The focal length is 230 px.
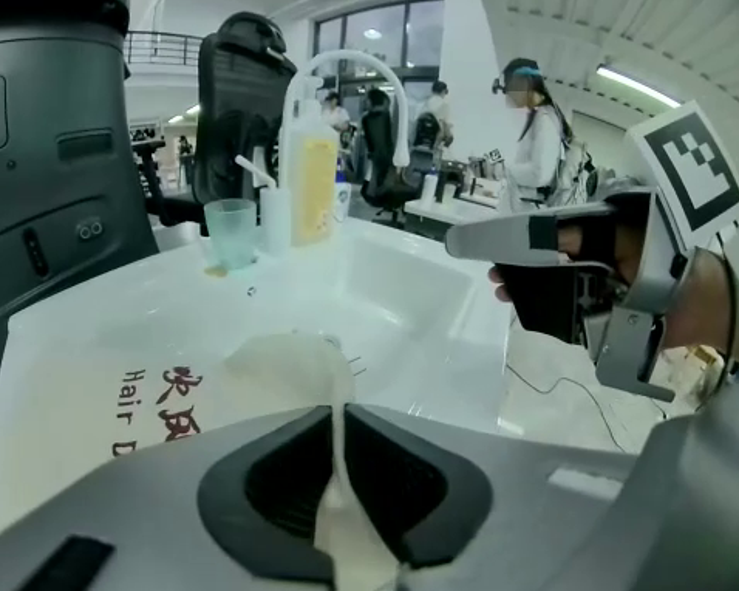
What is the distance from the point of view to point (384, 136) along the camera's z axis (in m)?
1.450

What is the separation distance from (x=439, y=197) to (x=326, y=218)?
0.985 meters

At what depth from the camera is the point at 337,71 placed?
13.518ft

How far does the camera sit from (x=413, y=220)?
104.0cm

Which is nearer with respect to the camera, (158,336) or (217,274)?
(158,336)

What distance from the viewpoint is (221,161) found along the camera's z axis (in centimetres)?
66.9

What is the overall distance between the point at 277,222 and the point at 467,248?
12.91 inches

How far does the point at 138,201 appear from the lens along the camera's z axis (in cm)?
35.3

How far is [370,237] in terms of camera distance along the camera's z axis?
20.78 inches

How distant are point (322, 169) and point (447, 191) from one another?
114.6cm

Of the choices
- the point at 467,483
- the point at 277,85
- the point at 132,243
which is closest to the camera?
the point at 467,483

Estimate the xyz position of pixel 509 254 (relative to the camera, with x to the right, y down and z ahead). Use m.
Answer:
(0.085, -0.024, 0.131)

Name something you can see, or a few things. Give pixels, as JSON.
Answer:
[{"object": "bag", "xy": [110, 370]}]

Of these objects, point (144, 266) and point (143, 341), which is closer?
point (143, 341)

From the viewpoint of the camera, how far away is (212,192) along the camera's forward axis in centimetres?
66.3

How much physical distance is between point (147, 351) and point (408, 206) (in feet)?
3.404

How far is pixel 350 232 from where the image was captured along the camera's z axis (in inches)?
21.04

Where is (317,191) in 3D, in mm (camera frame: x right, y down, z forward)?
(-93, -194, 399)
